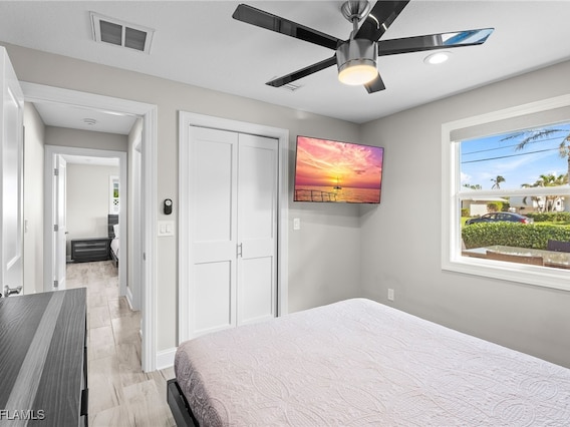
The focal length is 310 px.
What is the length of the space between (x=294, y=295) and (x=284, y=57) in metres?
2.38

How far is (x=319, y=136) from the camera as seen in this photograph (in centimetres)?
364

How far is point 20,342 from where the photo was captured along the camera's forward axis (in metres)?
1.05

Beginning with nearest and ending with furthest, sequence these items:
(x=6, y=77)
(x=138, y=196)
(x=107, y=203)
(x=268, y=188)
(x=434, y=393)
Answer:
(x=434, y=393)
(x=6, y=77)
(x=268, y=188)
(x=138, y=196)
(x=107, y=203)

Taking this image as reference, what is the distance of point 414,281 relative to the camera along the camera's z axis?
3279 mm

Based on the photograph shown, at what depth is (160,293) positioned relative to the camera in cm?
273

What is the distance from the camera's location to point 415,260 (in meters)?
3.27

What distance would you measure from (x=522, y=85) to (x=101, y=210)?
880 centimetres

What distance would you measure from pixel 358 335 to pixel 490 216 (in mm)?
1891

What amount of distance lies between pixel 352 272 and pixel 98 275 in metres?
5.10

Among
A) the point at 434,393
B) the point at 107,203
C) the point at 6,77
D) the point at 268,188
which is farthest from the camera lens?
the point at 107,203

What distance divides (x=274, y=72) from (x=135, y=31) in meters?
1.00

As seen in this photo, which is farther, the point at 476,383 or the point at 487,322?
the point at 487,322

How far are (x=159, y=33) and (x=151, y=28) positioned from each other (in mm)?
60

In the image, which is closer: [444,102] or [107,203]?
[444,102]

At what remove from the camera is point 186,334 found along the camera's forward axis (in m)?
2.84

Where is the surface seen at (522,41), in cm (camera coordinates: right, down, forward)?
(154, -111, 196)

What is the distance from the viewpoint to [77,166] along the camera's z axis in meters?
7.87

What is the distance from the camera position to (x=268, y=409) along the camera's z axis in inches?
45.8

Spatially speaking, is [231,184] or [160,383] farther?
[231,184]

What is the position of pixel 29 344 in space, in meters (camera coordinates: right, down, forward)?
(-0.82, 0.42, 1.04)

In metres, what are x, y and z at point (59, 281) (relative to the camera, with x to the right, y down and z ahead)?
(-3.32, 1.00, 4.74)

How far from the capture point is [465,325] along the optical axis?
2819mm
